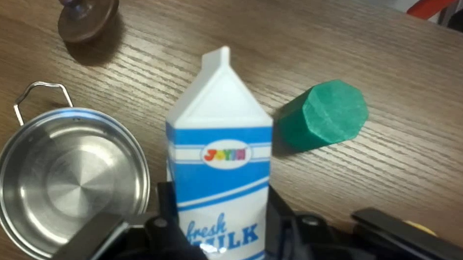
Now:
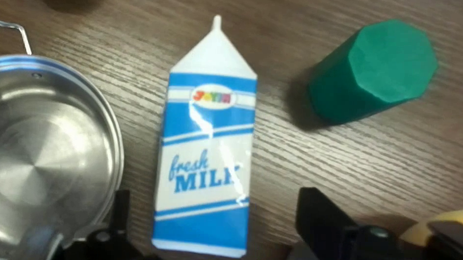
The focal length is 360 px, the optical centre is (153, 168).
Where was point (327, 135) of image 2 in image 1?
[294, 160]
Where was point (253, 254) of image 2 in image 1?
hidden
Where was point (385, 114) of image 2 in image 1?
[336, 145]
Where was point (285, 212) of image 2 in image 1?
hidden
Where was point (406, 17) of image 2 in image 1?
[357, 65]
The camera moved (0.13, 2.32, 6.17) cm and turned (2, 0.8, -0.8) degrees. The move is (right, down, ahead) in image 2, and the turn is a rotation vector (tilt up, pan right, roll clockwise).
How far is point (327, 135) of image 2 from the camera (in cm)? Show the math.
In image 1: (294, 160)
Lens distortion: small
Without the rotation = (294, 160) rotated by (-2, -0.8, 0.8) degrees = (288, 175)
Parallax in y = 175 - 135 = 40 px
Pixels from centre = 175 - 168 = 7 px
Depth = (focal length · move down - pixels from centre · move ahead) / parallax = (360 · 2.32 - 7 · 6.17) / 40 = (835.2 - 43.19) / 40 = 792.01 / 40 = 19.8 cm
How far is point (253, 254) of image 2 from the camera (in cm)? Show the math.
In image 1: hidden, so can't triangulate
Estimated depth ≈ 19.4 cm
